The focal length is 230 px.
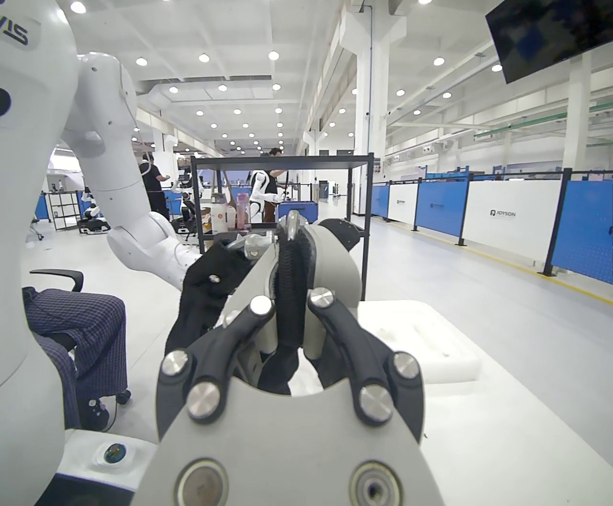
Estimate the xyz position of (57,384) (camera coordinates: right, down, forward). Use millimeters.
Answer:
(-312, 182, 285)

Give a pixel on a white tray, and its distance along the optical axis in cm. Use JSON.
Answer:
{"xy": [422, 335], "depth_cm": 48.4}

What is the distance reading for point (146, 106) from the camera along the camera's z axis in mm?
6530

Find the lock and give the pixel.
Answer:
(253, 244)

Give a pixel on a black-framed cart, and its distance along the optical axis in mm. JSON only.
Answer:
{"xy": [281, 162], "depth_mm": 948}

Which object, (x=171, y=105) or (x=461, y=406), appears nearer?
(x=461, y=406)

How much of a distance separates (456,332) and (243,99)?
8042mm

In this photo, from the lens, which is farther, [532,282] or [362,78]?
[362,78]

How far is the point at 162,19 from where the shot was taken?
4370mm

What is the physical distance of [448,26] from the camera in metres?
4.17

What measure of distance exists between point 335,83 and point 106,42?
560.9 centimetres

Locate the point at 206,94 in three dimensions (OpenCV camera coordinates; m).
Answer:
(-2.556, -4.469, 6.595)

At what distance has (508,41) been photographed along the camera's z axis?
2517 mm

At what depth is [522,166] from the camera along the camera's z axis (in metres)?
4.71

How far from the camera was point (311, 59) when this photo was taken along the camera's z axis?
19.115 ft

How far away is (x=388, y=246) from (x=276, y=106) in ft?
19.67

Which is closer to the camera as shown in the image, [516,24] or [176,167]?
[516,24]

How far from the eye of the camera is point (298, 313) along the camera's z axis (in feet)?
0.35

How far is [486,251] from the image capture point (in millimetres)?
3366

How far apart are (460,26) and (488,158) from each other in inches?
118.46
